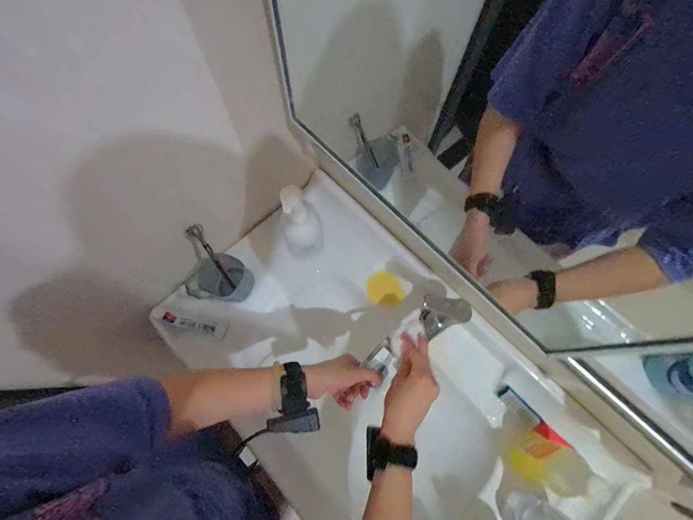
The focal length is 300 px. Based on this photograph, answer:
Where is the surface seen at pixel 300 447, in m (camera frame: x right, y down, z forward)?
(-0.124, 0.504, 0.800)

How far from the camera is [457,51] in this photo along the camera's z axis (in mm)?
703

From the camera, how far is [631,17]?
364 millimetres

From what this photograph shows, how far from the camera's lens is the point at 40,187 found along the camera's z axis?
0.305 m

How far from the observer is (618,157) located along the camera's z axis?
437 mm

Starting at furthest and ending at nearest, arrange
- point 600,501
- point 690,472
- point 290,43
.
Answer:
point 600,501 → point 290,43 → point 690,472

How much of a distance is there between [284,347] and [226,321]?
13.9 cm

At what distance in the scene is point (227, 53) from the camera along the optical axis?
1.172ft

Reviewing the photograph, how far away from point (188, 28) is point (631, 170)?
1.989 ft

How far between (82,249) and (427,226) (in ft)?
2.168

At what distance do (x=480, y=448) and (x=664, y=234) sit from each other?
0.448m

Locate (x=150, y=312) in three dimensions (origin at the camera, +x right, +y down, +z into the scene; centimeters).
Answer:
(-37.6, 10.1, 57.0)

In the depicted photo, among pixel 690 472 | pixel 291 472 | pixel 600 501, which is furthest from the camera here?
pixel 291 472

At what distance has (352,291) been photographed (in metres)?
0.684

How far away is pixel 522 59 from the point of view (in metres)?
0.460

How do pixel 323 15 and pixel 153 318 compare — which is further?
pixel 153 318

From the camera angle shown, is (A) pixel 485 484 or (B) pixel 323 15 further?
(A) pixel 485 484

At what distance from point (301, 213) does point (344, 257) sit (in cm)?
17.8

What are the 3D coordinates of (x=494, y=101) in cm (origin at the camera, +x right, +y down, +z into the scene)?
(25.4, -27.3, 51.0)

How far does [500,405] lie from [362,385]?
282 mm

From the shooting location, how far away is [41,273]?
38.5 centimetres

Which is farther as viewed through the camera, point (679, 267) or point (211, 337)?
point (211, 337)

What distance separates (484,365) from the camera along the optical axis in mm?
581
